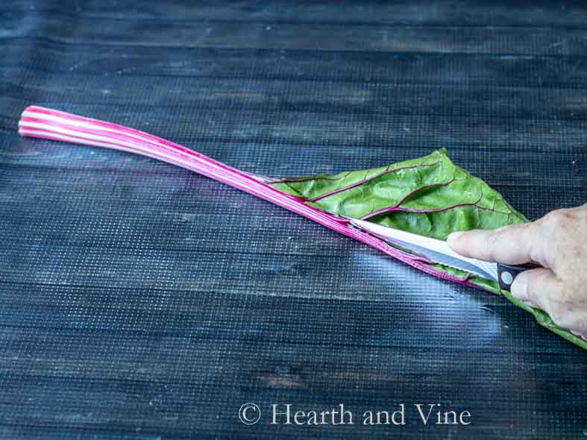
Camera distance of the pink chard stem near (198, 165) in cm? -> 90.4
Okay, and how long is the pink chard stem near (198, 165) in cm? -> 35.0
